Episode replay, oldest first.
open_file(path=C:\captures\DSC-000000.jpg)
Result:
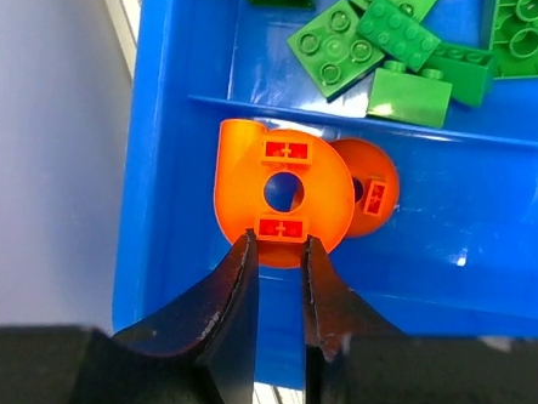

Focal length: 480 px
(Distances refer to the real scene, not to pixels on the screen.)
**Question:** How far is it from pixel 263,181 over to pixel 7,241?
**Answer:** approx. 8.2 cm

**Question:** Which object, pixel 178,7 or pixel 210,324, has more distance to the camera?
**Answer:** pixel 178,7

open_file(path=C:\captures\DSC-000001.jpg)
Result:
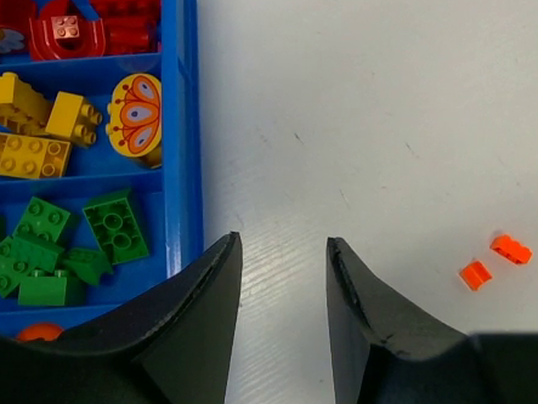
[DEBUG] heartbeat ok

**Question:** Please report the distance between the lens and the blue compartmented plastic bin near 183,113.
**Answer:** approx. 31.6 cm

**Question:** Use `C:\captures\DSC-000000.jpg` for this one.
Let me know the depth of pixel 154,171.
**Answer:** approx. 15.9 cm

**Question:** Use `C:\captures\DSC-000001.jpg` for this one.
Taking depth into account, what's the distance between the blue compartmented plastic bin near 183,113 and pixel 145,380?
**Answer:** approx. 26.4 cm

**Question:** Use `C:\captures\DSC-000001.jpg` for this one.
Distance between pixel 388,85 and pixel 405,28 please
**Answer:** approx. 5.3 cm

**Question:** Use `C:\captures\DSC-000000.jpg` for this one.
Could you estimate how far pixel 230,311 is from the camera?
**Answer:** approx. 9.6 cm

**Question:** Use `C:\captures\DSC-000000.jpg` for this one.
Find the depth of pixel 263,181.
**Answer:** approx. 15.3 cm

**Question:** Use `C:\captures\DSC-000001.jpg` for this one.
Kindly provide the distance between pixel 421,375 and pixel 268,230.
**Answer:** approx. 31.4 cm

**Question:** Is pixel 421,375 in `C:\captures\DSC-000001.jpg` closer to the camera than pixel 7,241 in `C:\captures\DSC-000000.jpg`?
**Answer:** yes

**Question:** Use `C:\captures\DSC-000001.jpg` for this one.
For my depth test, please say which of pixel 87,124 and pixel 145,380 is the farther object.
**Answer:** pixel 87,124

